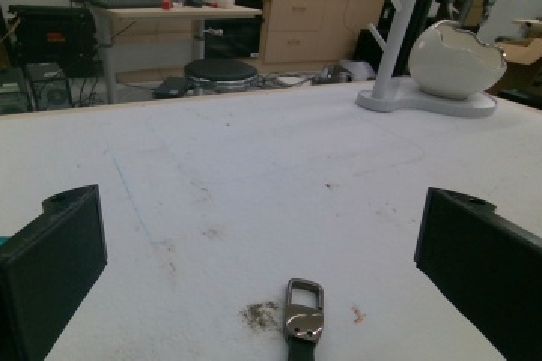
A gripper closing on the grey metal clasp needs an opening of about 2.0 centimetres.
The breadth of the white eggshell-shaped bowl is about 12.9 centimetres.
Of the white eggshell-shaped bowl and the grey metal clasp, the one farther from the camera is the white eggshell-shaped bowl.
